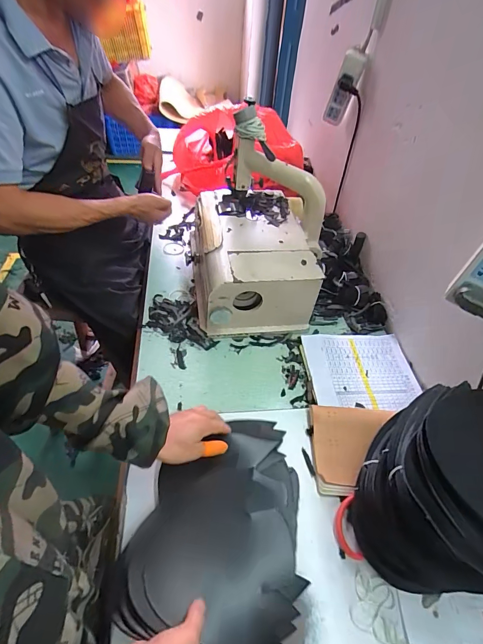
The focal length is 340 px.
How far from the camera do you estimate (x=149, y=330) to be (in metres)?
0.70

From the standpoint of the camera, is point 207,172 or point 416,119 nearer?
point 416,119

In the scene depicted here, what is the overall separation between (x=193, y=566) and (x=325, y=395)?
0.35 m

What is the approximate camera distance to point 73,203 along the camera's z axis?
65.0 cm

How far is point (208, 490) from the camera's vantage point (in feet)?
1.59

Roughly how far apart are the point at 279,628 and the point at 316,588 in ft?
0.23

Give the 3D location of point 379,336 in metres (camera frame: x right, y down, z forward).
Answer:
(0.304, 0.031, 0.756)

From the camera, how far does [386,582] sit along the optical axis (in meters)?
0.46

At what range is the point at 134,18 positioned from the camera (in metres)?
1.94

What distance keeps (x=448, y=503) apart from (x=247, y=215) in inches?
24.32

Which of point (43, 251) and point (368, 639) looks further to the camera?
point (43, 251)

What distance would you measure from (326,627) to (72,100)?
2.886 ft

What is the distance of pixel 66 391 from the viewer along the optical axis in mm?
387

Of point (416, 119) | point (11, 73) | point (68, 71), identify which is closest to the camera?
point (11, 73)

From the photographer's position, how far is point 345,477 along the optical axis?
53.3 cm

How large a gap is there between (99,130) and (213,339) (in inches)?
18.83

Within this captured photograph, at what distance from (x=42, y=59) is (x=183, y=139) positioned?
1.750 feet

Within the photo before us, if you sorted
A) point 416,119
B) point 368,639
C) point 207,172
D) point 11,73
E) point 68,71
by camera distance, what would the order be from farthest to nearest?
1. point 207,172
2. point 416,119
3. point 68,71
4. point 11,73
5. point 368,639

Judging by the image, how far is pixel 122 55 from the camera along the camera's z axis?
7.302 ft

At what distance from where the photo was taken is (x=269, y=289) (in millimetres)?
645

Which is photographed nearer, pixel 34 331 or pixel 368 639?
pixel 34 331

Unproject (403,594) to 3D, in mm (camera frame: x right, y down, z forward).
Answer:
(211, 355, 450)

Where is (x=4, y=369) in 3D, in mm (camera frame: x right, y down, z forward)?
(-235, 47, 341)
